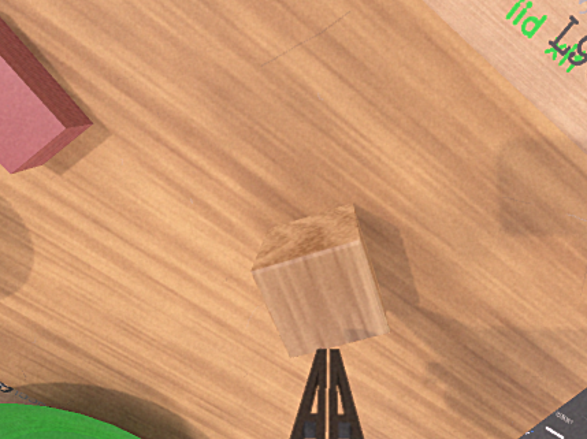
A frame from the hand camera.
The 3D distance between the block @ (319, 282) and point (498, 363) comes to 6 inches.
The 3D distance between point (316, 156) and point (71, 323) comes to 7 inches.
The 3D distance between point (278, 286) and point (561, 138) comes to 6 inches.
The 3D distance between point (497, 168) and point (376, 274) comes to 3 inches.
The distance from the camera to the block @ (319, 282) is 6 inches.
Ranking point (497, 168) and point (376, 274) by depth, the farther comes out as point (376, 274).
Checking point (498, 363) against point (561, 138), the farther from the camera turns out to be point (498, 363).
